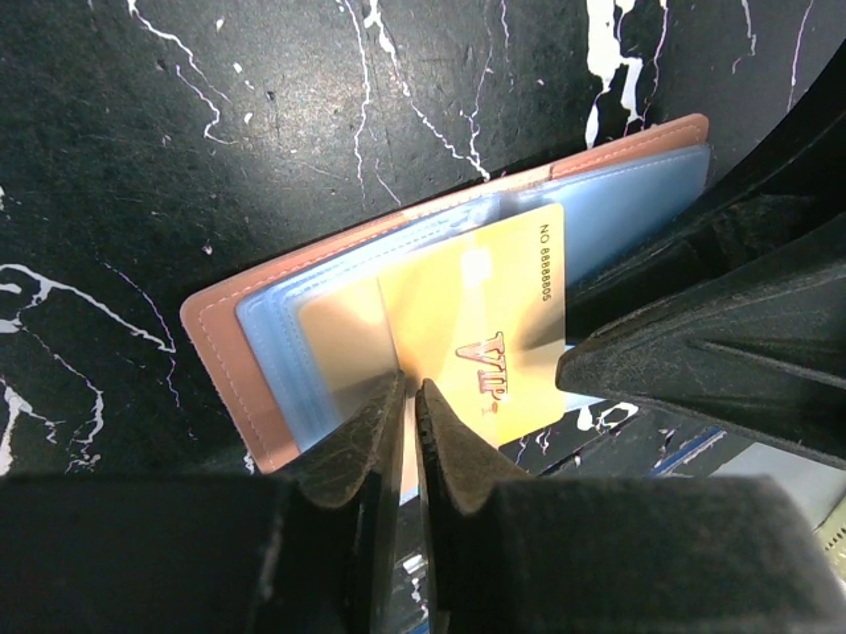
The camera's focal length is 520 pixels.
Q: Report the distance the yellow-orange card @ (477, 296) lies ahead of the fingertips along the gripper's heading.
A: That'd be 1.5 cm.
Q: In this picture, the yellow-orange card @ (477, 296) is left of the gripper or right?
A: Right, judging by the image.
